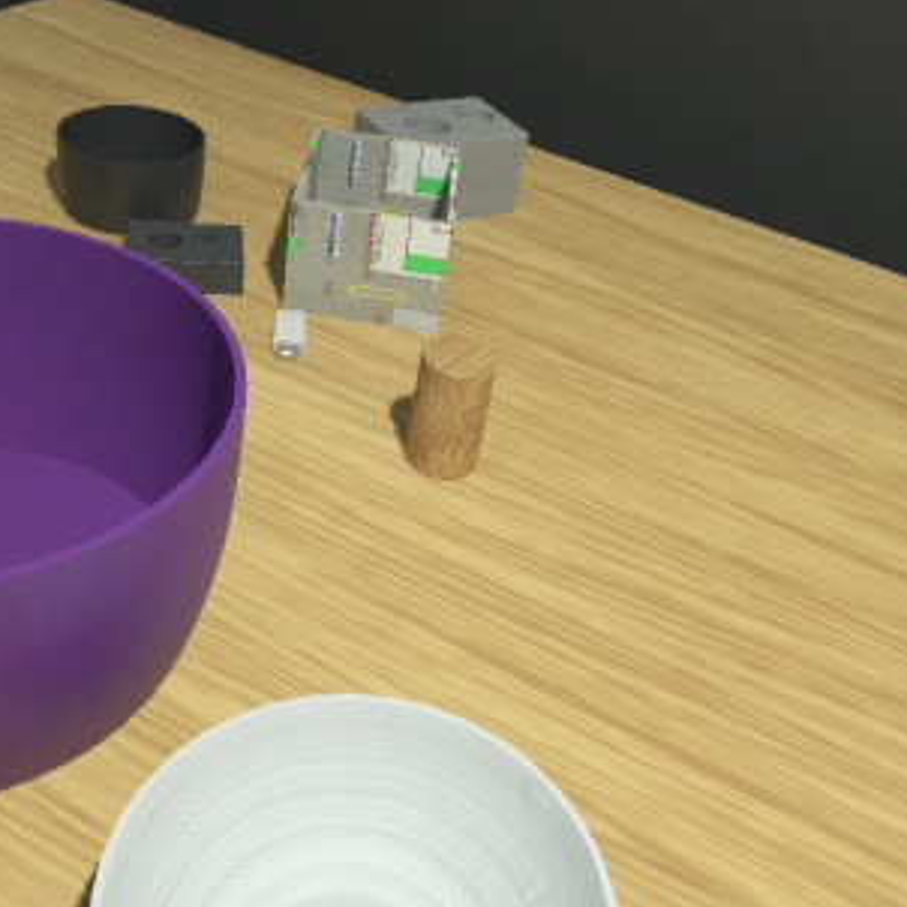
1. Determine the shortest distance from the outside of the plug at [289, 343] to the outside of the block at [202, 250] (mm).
approximately 34 millimeters
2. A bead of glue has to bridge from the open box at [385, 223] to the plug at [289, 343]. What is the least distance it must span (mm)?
approximately 11 millimeters
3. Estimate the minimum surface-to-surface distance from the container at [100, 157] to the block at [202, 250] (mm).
approximately 17 millimeters
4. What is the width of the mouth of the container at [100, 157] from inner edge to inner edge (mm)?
approximately 91 millimeters
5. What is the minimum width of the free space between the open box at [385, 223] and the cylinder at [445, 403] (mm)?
approximately 107 millimeters
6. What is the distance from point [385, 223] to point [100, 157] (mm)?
approximately 255 millimeters
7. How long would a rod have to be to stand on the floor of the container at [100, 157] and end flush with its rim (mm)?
approximately 47 millimeters
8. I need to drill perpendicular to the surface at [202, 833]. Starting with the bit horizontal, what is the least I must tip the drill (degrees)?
approximately 36 degrees
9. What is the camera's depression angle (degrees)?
approximately 37 degrees
